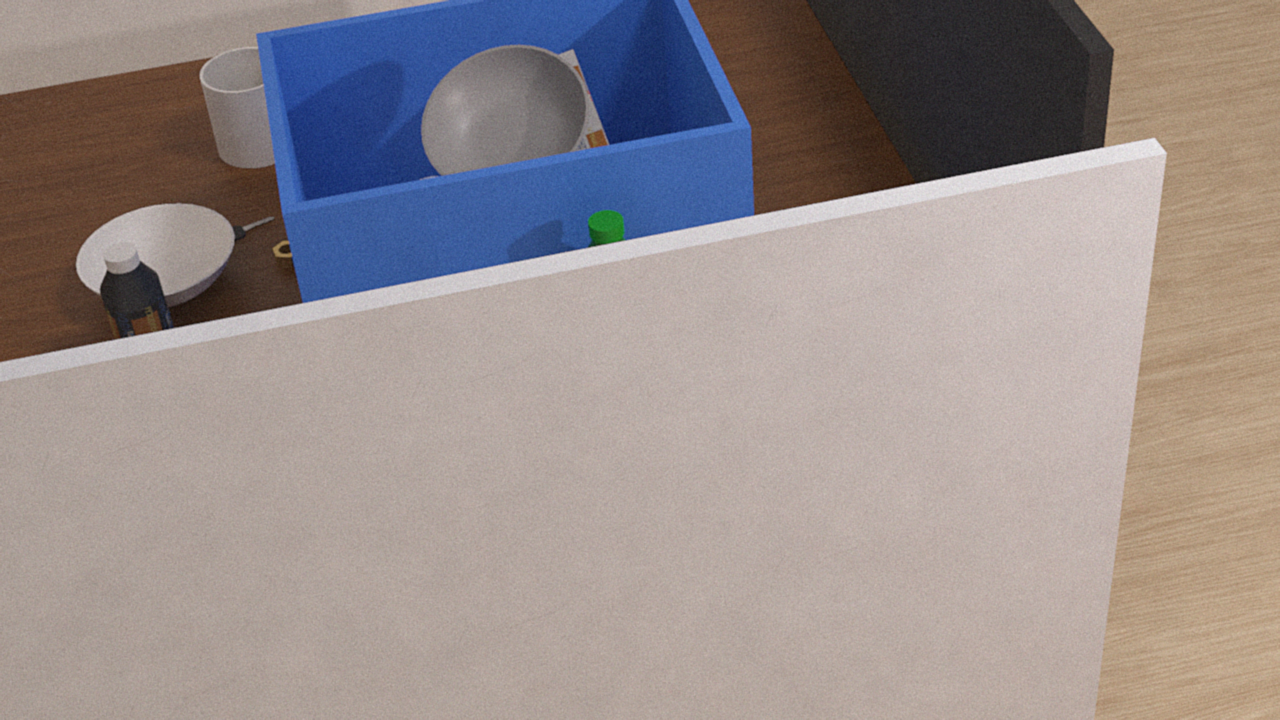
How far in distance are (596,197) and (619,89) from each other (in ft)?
1.01

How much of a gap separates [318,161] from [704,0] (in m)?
0.56

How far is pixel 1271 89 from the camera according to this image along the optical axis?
3.25 metres

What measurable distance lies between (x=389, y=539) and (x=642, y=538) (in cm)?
19.6

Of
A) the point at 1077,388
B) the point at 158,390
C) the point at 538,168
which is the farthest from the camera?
the point at 538,168

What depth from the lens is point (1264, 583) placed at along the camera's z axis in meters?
2.42

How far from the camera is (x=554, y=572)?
151.0 centimetres

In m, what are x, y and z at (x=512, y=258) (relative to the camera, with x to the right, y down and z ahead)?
(-0.110, -0.088, 1.701)

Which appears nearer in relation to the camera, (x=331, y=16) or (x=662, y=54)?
(x=662, y=54)

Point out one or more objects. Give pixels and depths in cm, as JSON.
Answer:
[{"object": "bowl", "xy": [504, 110], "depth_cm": 178.5}, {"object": "bottle", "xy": [132, 294], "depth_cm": 176.7}]

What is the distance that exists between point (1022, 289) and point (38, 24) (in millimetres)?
1312

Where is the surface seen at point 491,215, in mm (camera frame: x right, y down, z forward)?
(-126, -123, 1668)

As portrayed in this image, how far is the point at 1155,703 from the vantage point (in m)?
2.30

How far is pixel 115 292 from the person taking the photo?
1.77 m

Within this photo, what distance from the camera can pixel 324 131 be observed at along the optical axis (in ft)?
6.28

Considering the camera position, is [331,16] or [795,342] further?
[331,16]

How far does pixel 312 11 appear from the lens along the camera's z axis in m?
2.32

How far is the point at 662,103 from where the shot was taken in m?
1.98
